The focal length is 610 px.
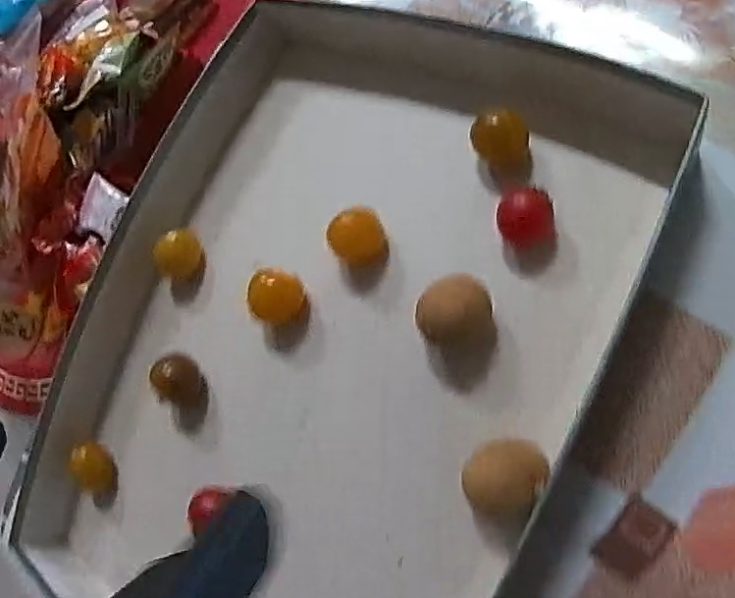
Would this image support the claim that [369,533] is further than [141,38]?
No

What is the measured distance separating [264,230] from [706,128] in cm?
18.5

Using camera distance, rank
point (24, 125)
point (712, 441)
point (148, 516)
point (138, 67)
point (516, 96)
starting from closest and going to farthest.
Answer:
point (712, 441) → point (516, 96) → point (148, 516) → point (138, 67) → point (24, 125)

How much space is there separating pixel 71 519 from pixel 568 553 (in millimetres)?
245

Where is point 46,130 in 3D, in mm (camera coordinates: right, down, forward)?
(-324, -161, 518)

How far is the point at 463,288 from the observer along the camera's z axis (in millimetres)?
193

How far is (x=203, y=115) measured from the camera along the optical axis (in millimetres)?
271

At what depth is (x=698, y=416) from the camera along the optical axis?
0.563 ft

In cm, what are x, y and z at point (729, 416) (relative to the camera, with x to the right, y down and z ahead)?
(11.5, 3.8, 16.7)

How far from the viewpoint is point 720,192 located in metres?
0.186

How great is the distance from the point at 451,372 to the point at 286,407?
0.068 m

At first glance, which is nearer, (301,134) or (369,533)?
(369,533)

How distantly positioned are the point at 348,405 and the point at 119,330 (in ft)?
0.424

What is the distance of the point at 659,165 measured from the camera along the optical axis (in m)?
0.197

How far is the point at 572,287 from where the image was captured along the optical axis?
0.199 m

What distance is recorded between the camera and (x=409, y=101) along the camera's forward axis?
0.248 metres

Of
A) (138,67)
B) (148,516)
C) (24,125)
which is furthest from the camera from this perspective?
(24,125)

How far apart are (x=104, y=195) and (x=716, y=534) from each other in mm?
558

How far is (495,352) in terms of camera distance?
20.4 cm

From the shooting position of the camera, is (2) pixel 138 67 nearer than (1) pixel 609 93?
No

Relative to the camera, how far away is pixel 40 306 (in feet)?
2.019

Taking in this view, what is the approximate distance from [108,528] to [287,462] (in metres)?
0.114

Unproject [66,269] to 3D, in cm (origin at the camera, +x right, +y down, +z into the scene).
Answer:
(-30.9, -3.1, 55.8)
